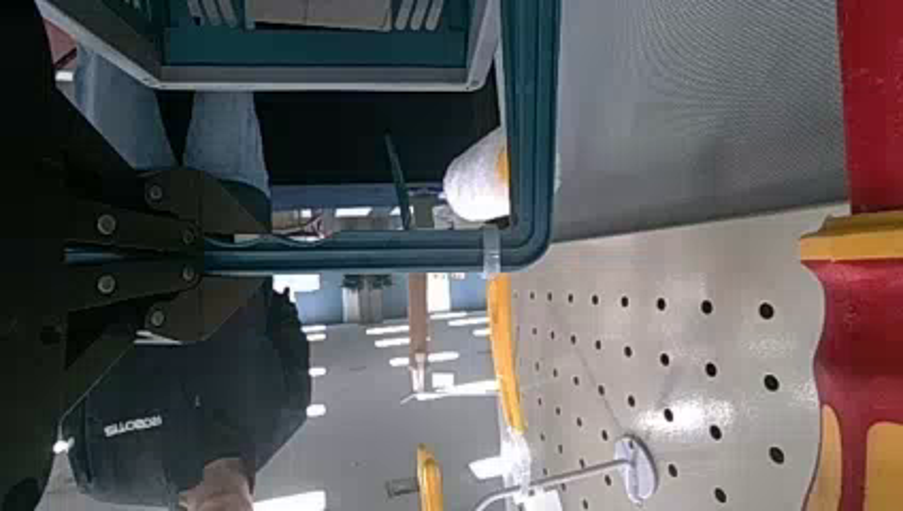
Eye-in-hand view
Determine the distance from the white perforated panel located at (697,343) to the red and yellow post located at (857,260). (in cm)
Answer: 15.2 centimetres
